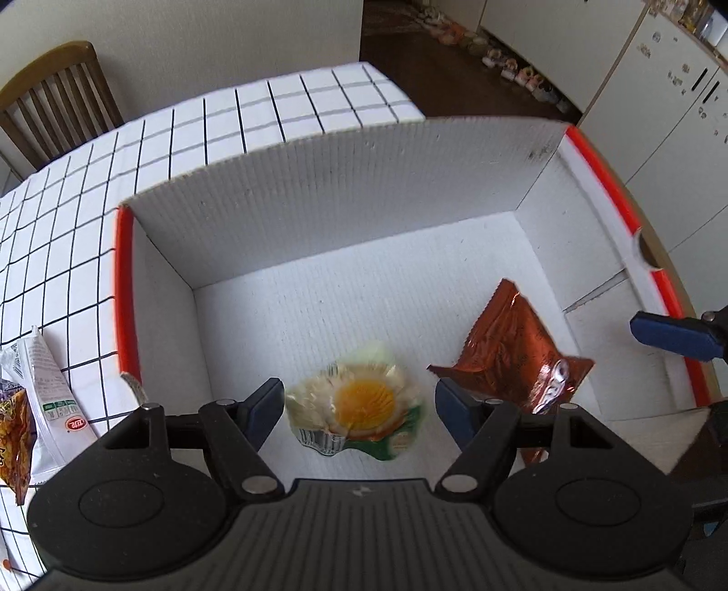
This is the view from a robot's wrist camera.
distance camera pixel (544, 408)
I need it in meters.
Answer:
0.177 meters
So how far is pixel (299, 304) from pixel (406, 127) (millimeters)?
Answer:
136 millimeters
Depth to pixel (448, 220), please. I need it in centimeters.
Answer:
26.2 centimeters
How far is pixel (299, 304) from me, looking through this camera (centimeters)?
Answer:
23.4 centimeters
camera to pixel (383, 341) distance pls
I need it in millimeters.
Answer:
229 millimeters
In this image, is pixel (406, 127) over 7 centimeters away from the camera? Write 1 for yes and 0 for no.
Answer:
1
